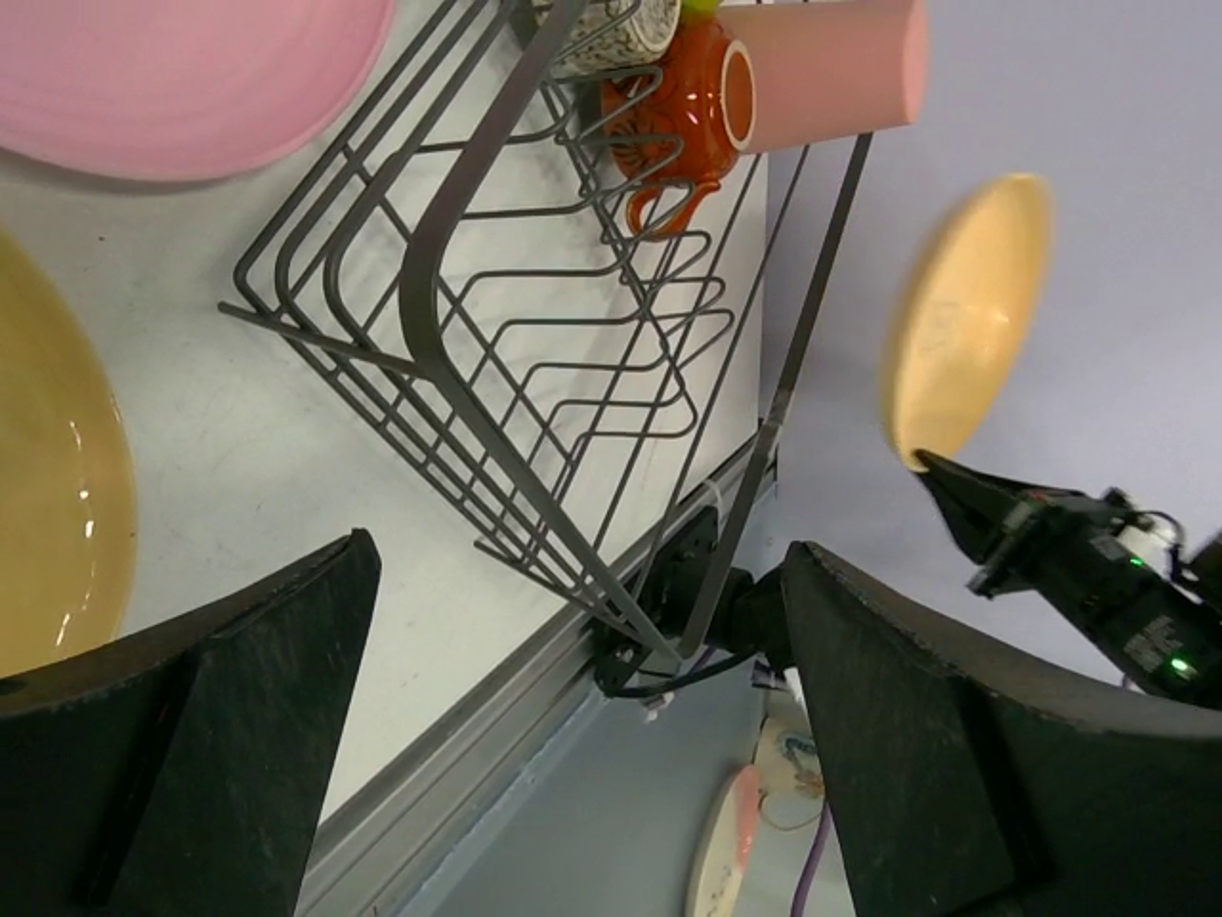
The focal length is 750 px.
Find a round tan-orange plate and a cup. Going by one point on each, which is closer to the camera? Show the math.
Round tan-orange plate: at (969, 300), depth ≈ 54.3 cm
Cup: at (701, 104), depth ≈ 34.9 cm
Compare the depths: 34.9 < 54.3
Closer: cup
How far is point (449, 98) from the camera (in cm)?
30.5
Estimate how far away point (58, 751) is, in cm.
6.4
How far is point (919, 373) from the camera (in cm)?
51.9
